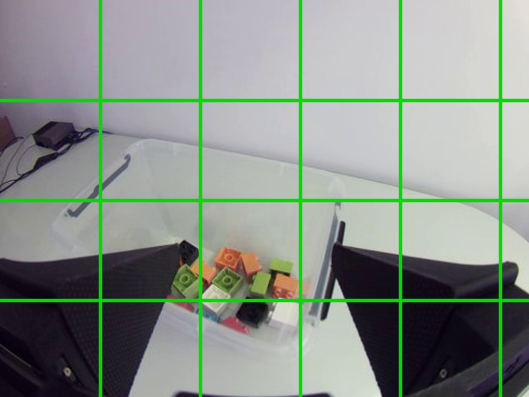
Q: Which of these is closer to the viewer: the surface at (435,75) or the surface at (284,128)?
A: Going with the surface at (435,75).
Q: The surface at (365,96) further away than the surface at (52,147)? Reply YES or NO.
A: NO
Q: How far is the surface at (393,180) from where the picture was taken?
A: The surface at (393,180) sits about 518 millimeters away.
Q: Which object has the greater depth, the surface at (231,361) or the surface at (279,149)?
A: The surface at (279,149) is the more distant one.
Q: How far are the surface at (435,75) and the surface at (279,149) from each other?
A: roughly 377 millimeters
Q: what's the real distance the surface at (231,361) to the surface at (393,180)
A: My estimate is 487 millimeters.
